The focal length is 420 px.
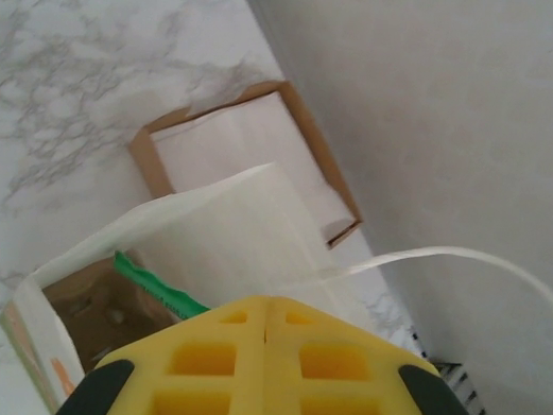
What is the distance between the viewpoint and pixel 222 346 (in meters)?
0.07

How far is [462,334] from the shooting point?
626mm

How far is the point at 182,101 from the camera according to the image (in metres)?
0.48

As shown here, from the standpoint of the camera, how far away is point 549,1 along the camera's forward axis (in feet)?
1.34

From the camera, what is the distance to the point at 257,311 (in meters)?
0.08

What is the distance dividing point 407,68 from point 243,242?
409 millimetres

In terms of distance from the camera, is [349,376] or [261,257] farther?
[261,257]

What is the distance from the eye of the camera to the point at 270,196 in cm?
20.4

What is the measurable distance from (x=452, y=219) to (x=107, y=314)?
0.45 m

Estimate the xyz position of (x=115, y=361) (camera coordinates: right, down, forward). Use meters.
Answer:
(-0.025, 0.024, 0.065)

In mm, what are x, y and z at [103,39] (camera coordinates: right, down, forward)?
(-193, -187, 446)

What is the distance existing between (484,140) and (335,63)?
0.24m

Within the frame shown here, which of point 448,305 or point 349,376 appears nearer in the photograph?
point 349,376

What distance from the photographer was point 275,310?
84 mm

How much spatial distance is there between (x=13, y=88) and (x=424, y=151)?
488 mm

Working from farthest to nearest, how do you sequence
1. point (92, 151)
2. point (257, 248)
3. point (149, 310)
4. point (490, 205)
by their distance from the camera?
point (490, 205) > point (92, 151) > point (149, 310) > point (257, 248)

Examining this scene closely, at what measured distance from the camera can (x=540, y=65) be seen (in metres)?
0.43

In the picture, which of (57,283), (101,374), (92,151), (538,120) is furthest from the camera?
(538,120)

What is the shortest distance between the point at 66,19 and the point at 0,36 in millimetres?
70

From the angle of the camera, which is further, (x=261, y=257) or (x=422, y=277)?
(x=422, y=277)

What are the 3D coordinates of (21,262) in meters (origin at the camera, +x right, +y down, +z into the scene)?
(-0.220, 0.048, 0.352)

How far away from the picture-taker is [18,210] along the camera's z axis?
1.180 feet

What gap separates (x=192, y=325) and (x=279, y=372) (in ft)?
0.07
